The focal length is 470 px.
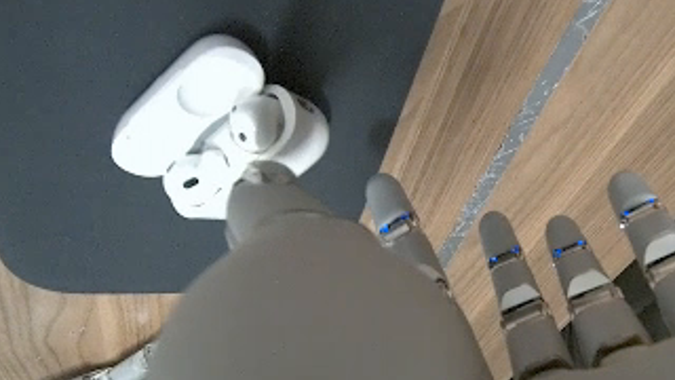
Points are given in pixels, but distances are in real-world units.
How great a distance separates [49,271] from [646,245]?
0.778ft

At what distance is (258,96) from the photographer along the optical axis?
17.3 cm

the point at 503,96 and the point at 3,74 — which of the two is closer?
the point at 3,74

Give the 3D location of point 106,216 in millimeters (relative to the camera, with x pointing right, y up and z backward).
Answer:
(-88, -12, -217)

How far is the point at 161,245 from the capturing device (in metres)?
0.232

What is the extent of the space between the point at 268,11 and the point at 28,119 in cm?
8.4

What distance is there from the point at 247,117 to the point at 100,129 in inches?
2.10

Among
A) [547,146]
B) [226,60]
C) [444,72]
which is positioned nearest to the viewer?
[226,60]

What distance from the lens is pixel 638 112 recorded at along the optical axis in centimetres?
32.4

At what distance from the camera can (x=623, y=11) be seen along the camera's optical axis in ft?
0.872

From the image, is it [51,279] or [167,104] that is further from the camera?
[51,279]

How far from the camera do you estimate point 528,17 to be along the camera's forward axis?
0.862 feet

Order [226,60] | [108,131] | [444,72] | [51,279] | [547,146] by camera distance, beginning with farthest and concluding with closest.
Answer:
[547,146] → [444,72] → [51,279] → [108,131] → [226,60]

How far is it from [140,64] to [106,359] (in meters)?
0.331

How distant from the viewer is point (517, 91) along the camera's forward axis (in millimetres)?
295

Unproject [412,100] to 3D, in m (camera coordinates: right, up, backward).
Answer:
(0.048, 0.049, -0.290)

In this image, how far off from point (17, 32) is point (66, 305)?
0.262m

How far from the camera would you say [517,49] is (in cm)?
27.5

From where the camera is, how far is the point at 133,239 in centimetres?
22.7

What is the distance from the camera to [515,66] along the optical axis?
283 millimetres

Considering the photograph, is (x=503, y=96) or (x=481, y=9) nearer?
(x=481, y=9)

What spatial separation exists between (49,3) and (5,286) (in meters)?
0.256

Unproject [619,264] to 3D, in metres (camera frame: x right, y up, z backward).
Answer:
(0.329, -0.077, -0.487)
